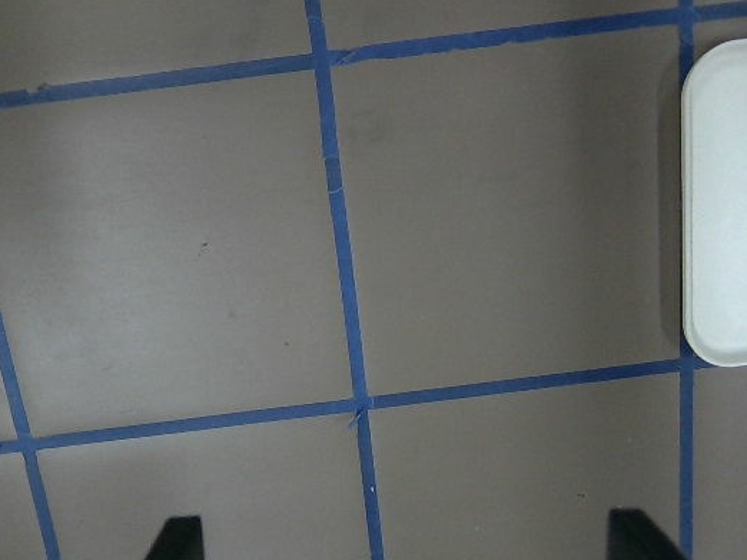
In the photo, the white tray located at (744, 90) is found to the right of the gripper.
The along-axis distance from the fingertips to the white tray works out to 299 mm.
In the gripper's frame, the white tray sits relative to its pointing line, up or down, at 156 mm up.
